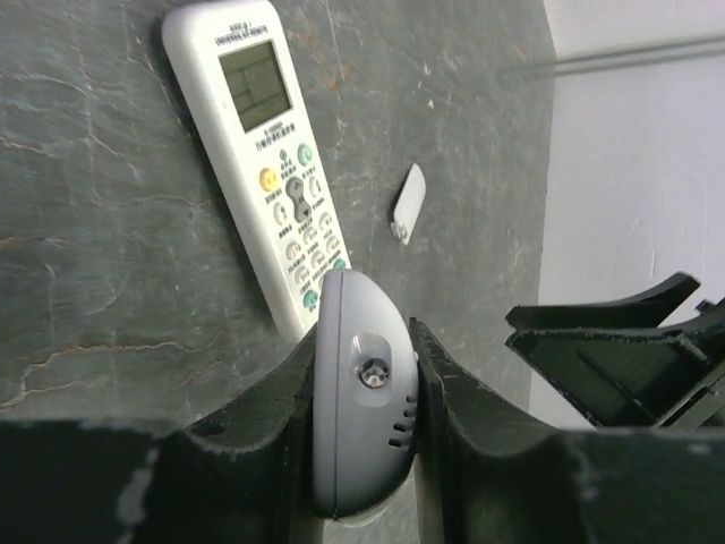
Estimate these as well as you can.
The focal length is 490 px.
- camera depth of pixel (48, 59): 13 cm
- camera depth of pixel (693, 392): 23 cm
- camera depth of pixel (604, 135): 84 cm
